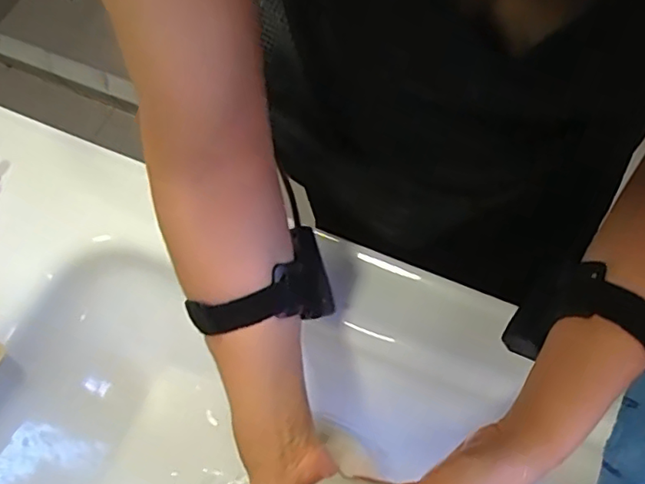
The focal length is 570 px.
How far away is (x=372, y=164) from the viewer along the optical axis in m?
0.476

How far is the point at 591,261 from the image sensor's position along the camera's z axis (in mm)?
335

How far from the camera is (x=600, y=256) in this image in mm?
332

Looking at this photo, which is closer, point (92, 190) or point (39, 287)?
point (39, 287)

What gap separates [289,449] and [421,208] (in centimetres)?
22.0

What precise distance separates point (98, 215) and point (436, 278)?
31.9 centimetres

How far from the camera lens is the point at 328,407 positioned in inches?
18.35

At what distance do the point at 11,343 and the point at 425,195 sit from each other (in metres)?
0.364

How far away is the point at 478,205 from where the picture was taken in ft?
1.525

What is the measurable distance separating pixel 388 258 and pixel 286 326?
0.134m

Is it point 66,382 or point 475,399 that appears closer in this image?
point 475,399

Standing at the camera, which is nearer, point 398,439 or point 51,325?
point 398,439

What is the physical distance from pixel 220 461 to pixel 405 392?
0.646 feet

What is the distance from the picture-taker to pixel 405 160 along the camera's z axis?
47.4 cm

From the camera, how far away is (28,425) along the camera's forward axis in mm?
496

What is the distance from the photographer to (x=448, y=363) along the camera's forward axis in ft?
1.507

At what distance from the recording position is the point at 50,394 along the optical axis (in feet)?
1.669

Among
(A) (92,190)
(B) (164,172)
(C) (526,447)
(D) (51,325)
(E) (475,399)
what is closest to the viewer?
(C) (526,447)

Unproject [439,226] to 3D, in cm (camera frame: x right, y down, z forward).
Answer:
(9.8, -1.1, 47.4)

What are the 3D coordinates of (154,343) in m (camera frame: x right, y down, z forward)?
(-0.158, 0.100, 0.556)

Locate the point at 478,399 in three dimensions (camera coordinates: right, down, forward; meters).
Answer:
(0.128, 0.128, 0.443)

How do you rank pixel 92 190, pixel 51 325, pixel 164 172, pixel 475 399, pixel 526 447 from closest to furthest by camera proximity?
pixel 526 447 → pixel 164 172 → pixel 475 399 → pixel 51 325 → pixel 92 190

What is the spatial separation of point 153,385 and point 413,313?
0.260m
